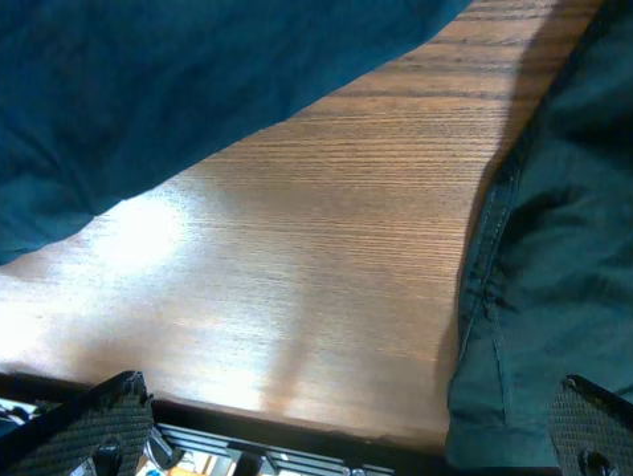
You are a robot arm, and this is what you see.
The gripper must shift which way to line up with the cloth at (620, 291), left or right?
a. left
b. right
b.
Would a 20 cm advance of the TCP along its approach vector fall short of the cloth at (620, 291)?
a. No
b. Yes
a.
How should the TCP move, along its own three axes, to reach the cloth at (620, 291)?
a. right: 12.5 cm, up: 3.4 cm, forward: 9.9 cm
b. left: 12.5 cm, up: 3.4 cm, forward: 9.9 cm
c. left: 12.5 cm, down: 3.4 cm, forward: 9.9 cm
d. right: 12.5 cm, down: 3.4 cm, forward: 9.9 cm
d.
